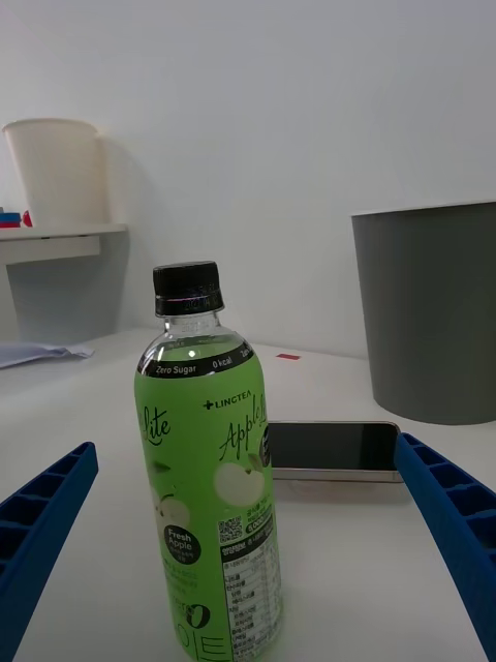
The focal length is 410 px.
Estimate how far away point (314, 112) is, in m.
0.612
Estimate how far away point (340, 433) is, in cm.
35.8
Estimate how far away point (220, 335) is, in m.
0.186
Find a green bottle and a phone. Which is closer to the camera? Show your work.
Green bottle: pixel (207, 465), depth: about 17.7 cm
Phone: pixel (331, 450), depth: about 33.4 cm
Depths: 17.7 < 33.4
Closer: green bottle
